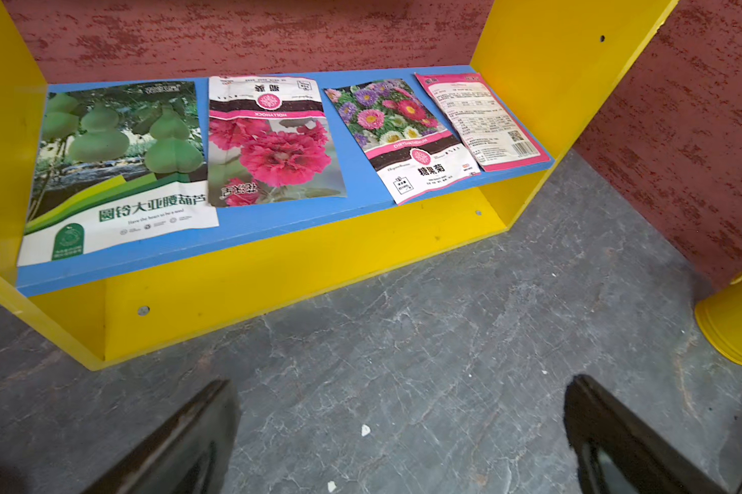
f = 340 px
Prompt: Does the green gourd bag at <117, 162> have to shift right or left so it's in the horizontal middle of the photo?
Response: Right.

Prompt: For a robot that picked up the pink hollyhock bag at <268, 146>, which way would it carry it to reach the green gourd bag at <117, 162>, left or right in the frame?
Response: Left.

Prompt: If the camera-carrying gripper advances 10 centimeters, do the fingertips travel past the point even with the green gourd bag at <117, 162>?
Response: No.

